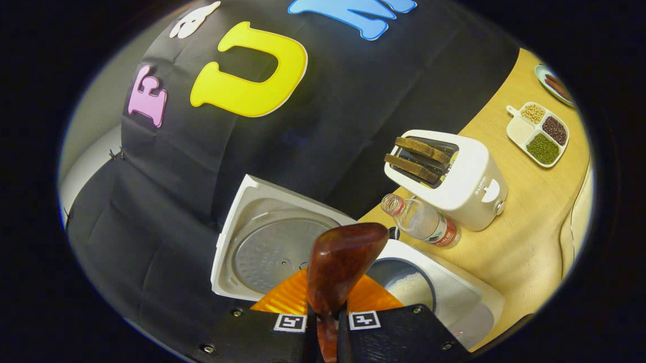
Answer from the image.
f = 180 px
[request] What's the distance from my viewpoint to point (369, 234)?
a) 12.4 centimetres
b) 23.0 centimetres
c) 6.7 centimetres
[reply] c)
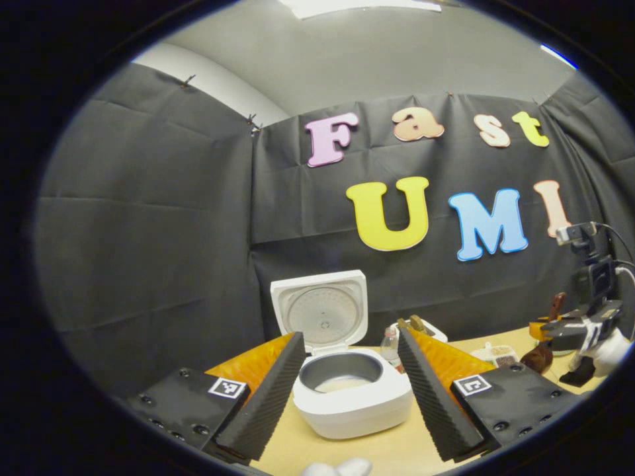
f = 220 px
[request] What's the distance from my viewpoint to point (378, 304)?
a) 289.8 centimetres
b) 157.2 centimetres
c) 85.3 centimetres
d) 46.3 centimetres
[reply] c)
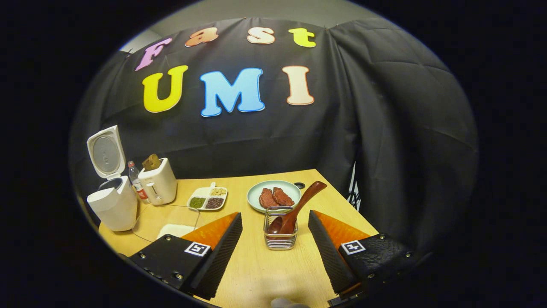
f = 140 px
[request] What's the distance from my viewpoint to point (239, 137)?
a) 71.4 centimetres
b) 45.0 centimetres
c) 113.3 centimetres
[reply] a)
